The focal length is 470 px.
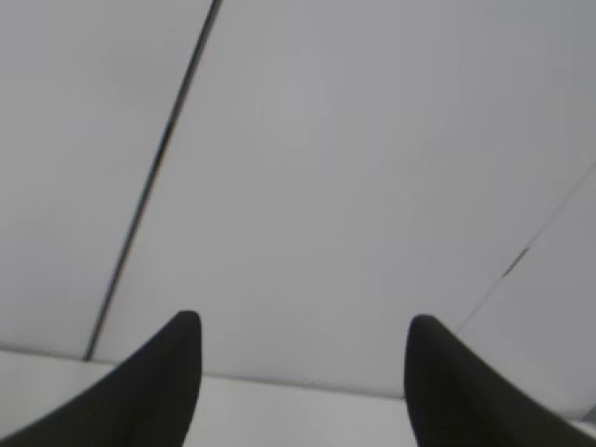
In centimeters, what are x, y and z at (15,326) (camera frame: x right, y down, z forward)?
(-27.3, 10.0, 46.6)

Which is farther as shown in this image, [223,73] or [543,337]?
[543,337]

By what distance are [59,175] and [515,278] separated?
45.9cm

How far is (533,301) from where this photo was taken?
0.54 metres

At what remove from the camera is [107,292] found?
0.46m

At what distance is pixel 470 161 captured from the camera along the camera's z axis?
42.2cm

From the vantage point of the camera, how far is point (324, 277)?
1.592ft

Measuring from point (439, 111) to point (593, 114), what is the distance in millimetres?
141

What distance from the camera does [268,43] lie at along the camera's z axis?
334 millimetres

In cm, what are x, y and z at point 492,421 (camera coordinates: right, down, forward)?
(3.1, 3.1, 7.6)

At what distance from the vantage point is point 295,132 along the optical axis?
1.267 feet

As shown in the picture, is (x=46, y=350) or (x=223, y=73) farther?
(x=46, y=350)

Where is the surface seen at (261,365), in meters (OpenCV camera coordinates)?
(-0.042, 0.163, 0.549)

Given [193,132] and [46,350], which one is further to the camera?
[46,350]

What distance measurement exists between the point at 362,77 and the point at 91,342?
370 millimetres

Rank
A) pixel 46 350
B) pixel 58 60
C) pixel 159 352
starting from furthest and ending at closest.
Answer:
pixel 46 350
pixel 58 60
pixel 159 352

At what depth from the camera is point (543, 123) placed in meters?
0.41

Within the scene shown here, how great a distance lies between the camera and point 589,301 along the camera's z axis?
55.7cm

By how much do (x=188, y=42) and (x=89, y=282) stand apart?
248mm

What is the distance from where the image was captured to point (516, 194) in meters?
0.45

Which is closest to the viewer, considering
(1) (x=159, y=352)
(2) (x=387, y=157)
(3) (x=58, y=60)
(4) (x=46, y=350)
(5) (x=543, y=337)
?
(1) (x=159, y=352)

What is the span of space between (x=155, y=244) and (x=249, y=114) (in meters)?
0.15

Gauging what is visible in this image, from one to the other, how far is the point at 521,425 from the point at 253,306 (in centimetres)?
43.3
